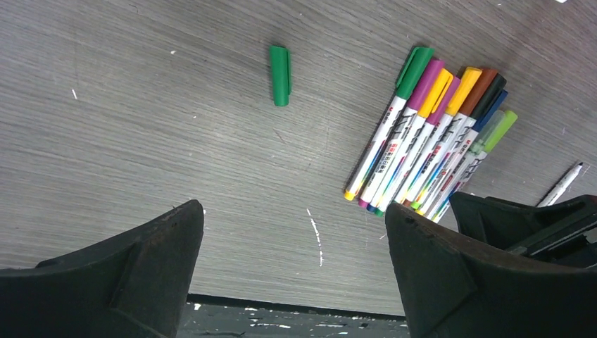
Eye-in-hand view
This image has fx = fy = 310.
A string stretched from the spot at pixel (390, 287) to the spot at pixel (346, 138) would measure 22 centimeters.
Comparing the spot at pixel (346, 138) with the spot at pixel (390, 287), the nearer to the camera is the spot at pixel (346, 138).
Looking at the spot at pixel (274, 321) and the spot at pixel (231, 117), the camera sits closer to the spot at pixel (231, 117).
Along the camera's viewing axis, the spot at pixel (196, 169) is 24 centimeters out.
The z-distance from the camera to the spot at pixel (511, 241) is 23 centimeters.
Relative to the camera, the spot at pixel (355, 304) sits at a depth of 37 centimeters.
The vector from the spot at pixel (231, 117) to the spot at pixel (511, 241) has a length of 23 centimeters.
